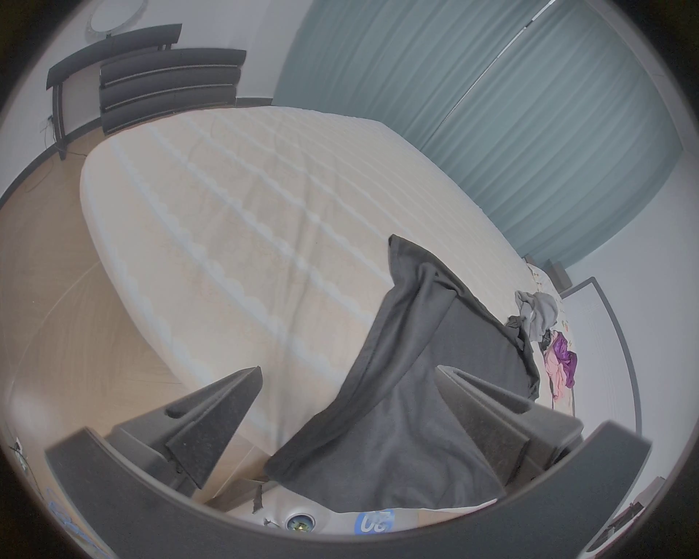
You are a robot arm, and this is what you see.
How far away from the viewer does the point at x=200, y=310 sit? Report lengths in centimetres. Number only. 14.2
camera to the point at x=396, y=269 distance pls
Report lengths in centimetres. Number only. 28.4
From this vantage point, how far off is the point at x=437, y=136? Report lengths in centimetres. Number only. 114.6
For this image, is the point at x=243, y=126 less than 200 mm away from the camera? No.
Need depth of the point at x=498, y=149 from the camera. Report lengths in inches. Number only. 38.5
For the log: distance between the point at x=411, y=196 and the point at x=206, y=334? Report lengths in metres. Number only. 0.534
